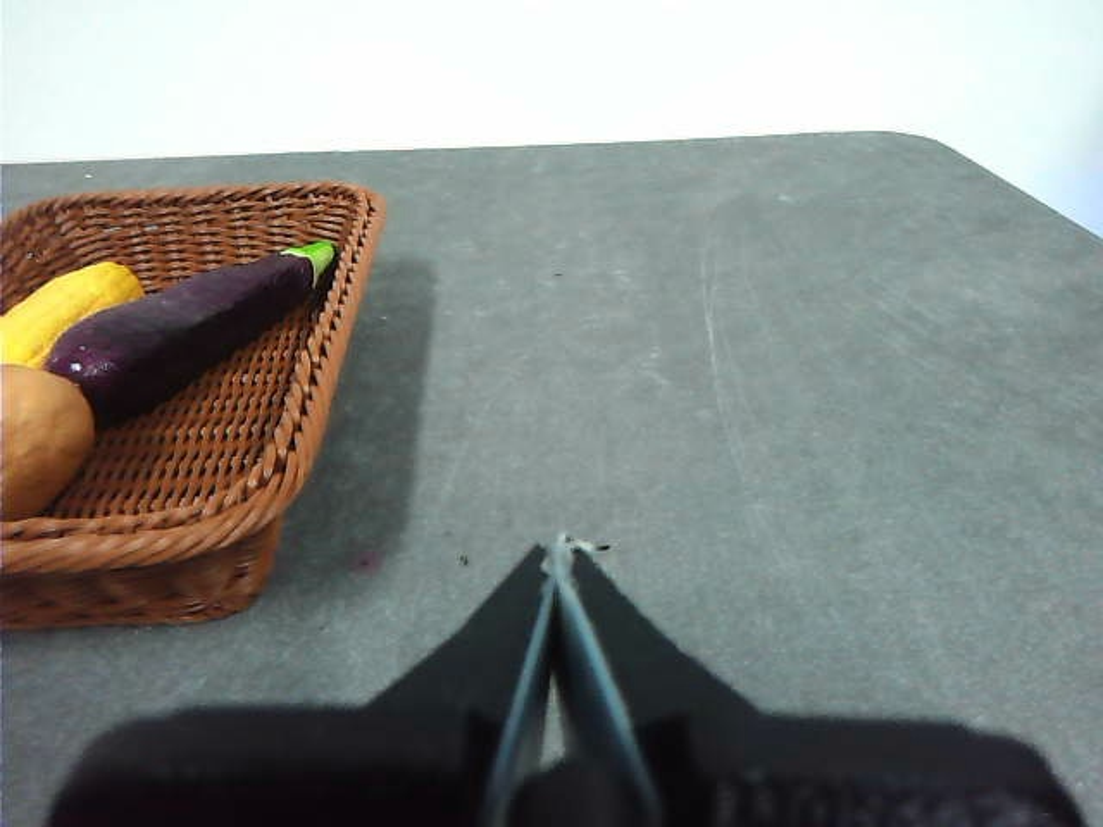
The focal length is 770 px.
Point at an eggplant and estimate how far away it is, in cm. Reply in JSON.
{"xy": [135, 352], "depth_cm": 31.7}
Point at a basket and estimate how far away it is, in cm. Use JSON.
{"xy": [162, 534], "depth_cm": 21.4}
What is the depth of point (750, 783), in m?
0.053
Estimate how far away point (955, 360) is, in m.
0.401
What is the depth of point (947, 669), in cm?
25.2
